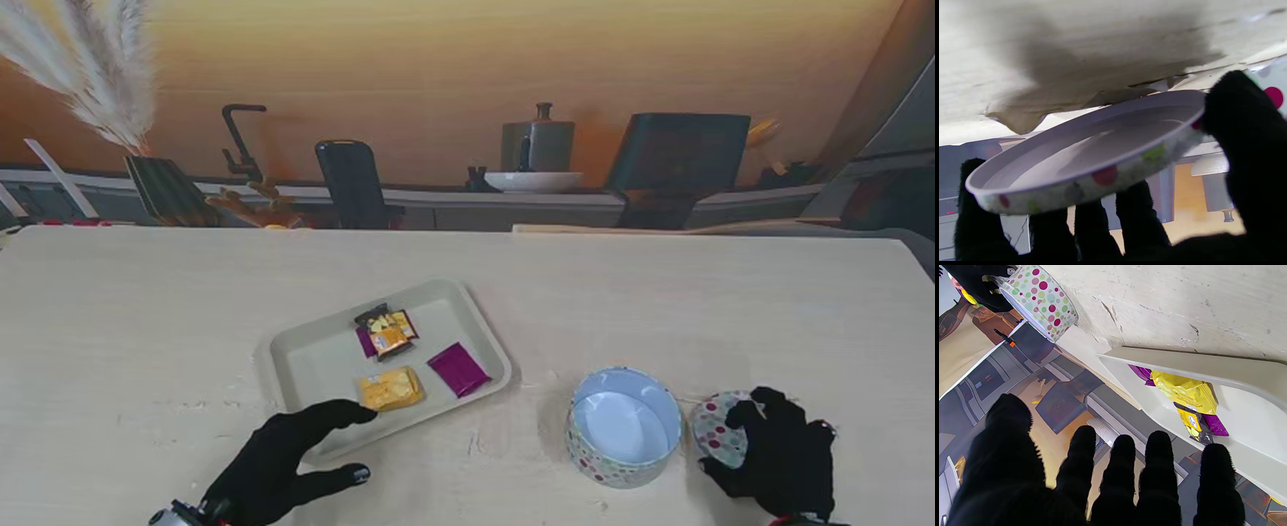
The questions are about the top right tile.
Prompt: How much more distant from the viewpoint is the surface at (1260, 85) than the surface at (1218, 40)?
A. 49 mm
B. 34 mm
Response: A. 49 mm

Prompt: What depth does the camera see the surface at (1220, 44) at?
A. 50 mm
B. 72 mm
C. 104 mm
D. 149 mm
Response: B. 72 mm

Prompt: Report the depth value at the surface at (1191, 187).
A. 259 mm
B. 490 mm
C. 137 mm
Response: B. 490 mm

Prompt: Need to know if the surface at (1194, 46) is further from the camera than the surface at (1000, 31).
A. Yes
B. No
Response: A. Yes

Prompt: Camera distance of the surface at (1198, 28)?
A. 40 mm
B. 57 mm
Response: B. 57 mm

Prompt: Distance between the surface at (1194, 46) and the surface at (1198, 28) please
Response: 14 mm

